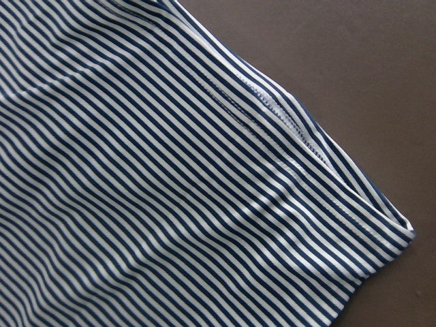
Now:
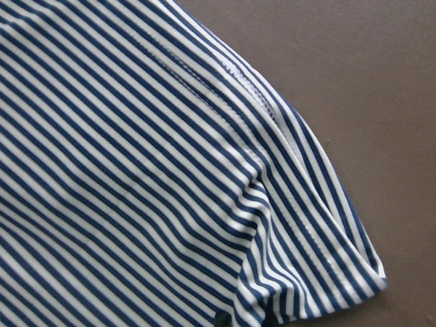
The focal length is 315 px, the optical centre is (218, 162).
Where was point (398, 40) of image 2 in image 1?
[405, 74]
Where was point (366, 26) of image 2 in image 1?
[378, 63]
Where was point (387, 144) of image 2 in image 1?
[390, 160]
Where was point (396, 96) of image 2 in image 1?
[400, 121]
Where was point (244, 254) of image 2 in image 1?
[274, 242]
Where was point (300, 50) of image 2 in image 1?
[322, 83]
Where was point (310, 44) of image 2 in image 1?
[331, 78]
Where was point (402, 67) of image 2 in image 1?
[407, 97]
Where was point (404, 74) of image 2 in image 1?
[407, 103]
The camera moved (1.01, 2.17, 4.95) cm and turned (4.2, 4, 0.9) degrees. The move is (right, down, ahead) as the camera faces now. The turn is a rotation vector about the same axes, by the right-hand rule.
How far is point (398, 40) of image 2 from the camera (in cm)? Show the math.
In image 1: (405, 74)
Lens distortion: small
Corrected for the turn = (405, 74) rotated by (-4.2, -4, -0.9) degrees = (372, 99)
Disparity in y = 99 - 40 = 59 px
Pixels from centre = 99 - 162 = -63 px
Depth = (focal length · move down - pixels from centre · move ahead) / disparity = (315 · 2.17 - (-63) · 4.95) / 59 = (683.55 - (-311.85)) / 59 = 995.4 / 59 = 16.9 cm
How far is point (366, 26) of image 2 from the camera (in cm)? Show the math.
In image 1: (378, 63)
Lens distortion: small
Corrected for the turn = (378, 63) rotated by (-4.2, -4, -0.9) degrees = (347, 88)
Disparity in y = 88 - 26 = 62 px
Pixels from centre = 88 - 162 = -74 px
Depth = (focal length · move down - pixels from centre · move ahead) / disparity = (315 · 2.17 - (-74) · 4.95) / 62 = (683.55 - (-366.3)) / 62 = 1049.85 / 62 = 16.9 cm
